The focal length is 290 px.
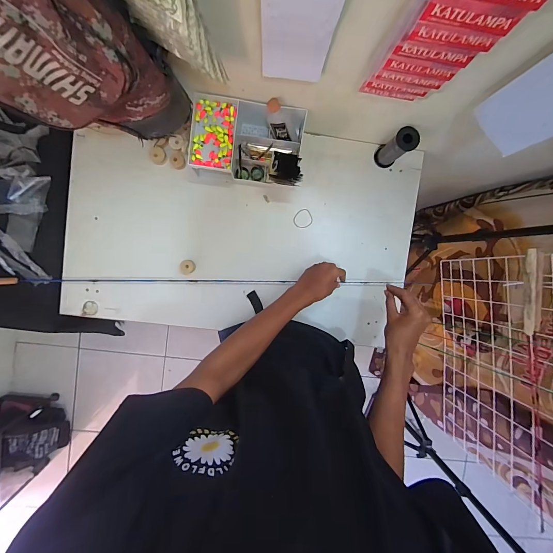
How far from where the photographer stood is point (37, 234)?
66.5cm

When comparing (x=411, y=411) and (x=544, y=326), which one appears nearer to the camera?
(x=544, y=326)

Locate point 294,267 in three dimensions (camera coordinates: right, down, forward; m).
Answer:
(0.046, -0.023, 0.743)

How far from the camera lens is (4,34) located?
272 millimetres

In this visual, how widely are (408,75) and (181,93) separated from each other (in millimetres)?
376

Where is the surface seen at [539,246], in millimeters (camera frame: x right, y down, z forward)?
(672, -77, 753)

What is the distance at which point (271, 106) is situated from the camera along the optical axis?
0.58 meters

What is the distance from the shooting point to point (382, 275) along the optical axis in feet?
2.41

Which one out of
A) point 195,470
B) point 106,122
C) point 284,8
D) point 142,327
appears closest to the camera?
point 195,470

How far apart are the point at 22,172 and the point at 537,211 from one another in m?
1.22

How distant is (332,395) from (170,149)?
0.61 meters

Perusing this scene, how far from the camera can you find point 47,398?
133.1cm

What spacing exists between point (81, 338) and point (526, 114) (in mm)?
1664

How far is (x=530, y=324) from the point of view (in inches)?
25.12

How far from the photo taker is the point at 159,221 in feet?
2.34

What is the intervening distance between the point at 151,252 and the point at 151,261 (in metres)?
0.02

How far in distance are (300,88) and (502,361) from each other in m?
0.82

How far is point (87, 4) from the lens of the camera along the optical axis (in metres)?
0.30

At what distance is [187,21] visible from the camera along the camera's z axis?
322mm

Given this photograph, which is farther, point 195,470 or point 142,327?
point 142,327

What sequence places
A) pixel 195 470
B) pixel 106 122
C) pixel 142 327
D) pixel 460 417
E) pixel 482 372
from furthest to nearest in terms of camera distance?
pixel 142 327, pixel 460 417, pixel 482 372, pixel 106 122, pixel 195 470

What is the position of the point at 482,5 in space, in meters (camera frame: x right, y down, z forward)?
(0.203, -0.267, 0.290)

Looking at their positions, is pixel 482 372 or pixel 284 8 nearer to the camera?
pixel 284 8
